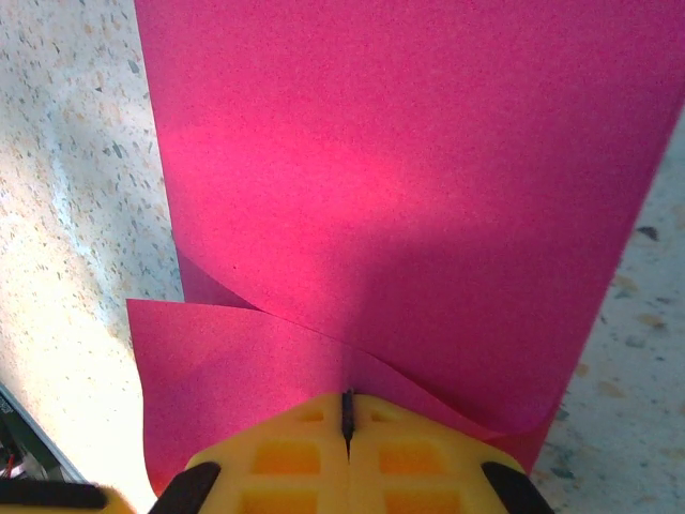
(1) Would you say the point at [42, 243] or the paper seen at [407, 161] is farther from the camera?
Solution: the point at [42, 243]
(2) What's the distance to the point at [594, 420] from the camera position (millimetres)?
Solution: 62 mm
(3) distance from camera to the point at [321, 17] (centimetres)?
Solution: 6.6 cm
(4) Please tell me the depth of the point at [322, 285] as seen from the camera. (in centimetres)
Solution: 8.6 cm
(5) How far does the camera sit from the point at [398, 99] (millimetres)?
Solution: 63 mm
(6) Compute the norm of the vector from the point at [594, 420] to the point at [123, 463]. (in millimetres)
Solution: 240 mm
